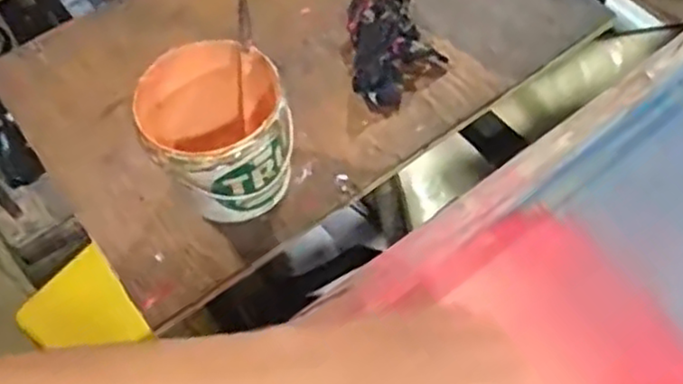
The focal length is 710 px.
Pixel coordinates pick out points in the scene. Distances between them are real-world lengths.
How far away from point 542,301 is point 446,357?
8.80 inches

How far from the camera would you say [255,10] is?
843 mm

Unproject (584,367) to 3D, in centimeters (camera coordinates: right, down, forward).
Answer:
(20.4, 14.7, 58.2)

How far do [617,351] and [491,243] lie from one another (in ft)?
0.467

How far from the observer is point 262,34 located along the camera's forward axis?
2.687ft

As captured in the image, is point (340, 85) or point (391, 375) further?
point (340, 85)

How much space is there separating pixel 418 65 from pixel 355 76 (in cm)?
7.0

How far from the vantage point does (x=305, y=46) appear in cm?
80.7

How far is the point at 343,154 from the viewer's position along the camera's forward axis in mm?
713

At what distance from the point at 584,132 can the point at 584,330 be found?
193 mm

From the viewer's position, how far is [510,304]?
60.9 cm

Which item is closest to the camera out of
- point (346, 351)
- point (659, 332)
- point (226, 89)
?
point (346, 351)

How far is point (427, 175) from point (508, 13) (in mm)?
486

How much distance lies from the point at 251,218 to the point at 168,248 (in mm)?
82

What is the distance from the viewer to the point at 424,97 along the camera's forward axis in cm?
76.0

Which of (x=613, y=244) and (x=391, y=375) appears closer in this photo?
(x=391, y=375)

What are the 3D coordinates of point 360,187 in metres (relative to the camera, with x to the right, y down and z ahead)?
(0.020, -0.005, 0.700)

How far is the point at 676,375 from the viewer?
0.572 meters

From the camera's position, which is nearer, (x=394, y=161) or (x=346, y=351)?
(x=346, y=351)

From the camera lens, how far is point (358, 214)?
136.8cm

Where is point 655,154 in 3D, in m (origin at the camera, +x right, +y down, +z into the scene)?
(0.317, -0.038, 0.696)

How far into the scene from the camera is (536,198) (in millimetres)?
673

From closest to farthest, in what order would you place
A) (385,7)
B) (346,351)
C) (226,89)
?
1. (346,351)
2. (226,89)
3. (385,7)
